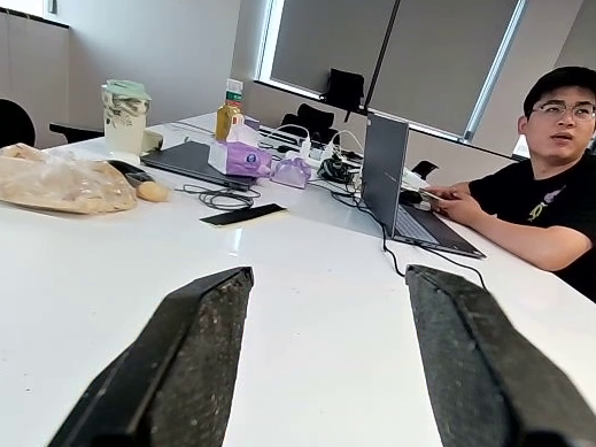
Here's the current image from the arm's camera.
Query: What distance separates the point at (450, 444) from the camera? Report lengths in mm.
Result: Close to 68 mm.
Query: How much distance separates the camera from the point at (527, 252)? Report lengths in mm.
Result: Somewhere near 841 mm.
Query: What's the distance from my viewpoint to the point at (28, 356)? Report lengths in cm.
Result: Close to 26.8 cm.
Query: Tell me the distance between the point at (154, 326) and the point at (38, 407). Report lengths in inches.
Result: Estimated: 9.6 in.
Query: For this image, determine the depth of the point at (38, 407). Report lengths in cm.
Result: Roughly 23.3 cm.
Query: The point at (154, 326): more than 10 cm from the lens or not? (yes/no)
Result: no
